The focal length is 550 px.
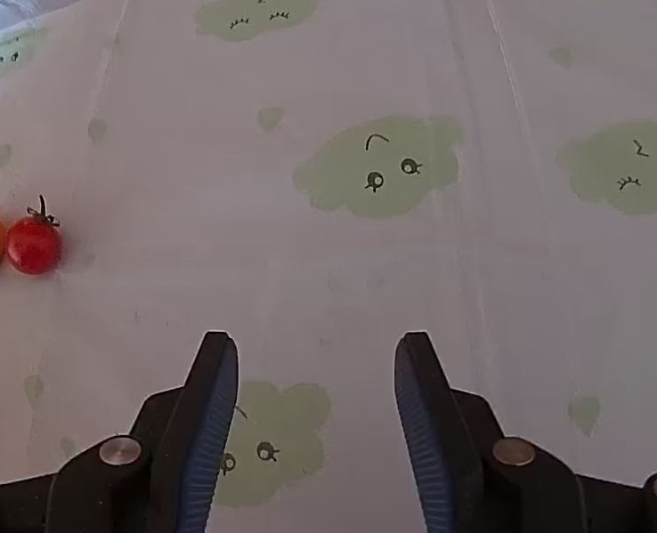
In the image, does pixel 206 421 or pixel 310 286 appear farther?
pixel 310 286

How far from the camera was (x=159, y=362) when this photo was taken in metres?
0.20

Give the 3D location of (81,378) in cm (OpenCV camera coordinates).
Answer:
(-10.0, 4.8, 20.6)

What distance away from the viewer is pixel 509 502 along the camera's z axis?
0.248ft

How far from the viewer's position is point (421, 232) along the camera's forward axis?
0.662ft

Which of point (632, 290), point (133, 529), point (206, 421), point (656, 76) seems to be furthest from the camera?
point (656, 76)

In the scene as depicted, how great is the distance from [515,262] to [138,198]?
161 mm

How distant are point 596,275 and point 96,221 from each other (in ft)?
0.69

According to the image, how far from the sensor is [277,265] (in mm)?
208

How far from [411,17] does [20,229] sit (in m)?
0.21

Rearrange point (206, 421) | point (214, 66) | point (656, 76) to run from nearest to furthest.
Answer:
1. point (206, 421)
2. point (656, 76)
3. point (214, 66)

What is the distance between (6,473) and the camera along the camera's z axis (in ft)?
0.64

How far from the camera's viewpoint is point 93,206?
0.24 meters

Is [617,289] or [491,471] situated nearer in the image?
[491,471]

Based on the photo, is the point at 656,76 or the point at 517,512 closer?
the point at 517,512

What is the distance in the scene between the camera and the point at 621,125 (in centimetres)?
20.1

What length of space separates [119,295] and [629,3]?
0.28 m

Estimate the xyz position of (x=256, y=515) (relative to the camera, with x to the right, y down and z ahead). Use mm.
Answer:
(-24, 86, 174)

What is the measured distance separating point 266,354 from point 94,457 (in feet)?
0.39

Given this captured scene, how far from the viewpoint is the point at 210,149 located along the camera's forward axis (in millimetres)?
235

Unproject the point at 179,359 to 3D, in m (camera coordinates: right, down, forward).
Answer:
(-0.056, 0.036, 0.202)

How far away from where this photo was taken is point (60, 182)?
24.7cm

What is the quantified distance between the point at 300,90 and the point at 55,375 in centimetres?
16.6
